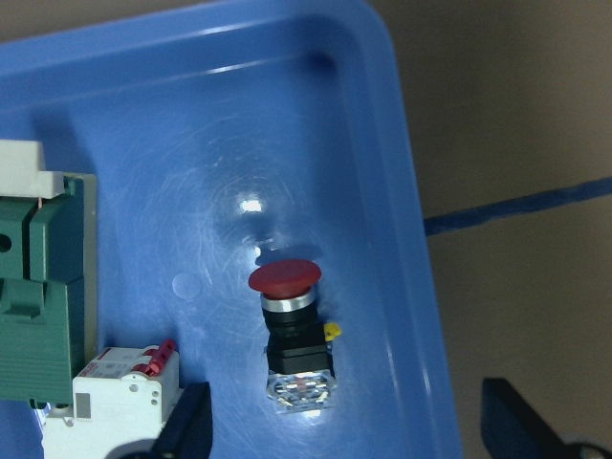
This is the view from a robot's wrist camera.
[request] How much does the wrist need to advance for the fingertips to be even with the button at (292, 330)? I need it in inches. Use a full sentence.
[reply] Measured along the approach axis, the fingertips are short of the button at (292, 330) by 1.5 inches.
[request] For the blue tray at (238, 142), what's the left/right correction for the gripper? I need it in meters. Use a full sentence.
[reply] The left/right gap between the gripper fingers and the blue tray at (238, 142) measures 0.044 meters to the left.
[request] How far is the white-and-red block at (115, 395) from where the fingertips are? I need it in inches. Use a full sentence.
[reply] From the end effector fingertips to the white-and-red block at (115, 395) it is 4.1 inches.
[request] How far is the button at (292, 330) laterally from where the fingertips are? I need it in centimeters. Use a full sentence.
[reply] The horizontal offset in the image from the tool tip to the button at (292, 330) is 2.0 centimeters to the left.
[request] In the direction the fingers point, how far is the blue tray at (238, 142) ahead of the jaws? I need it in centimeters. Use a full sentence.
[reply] Only counting the approach direction, the blue tray at (238, 142) is forward of the fingertip plane by 5.2 centimeters.
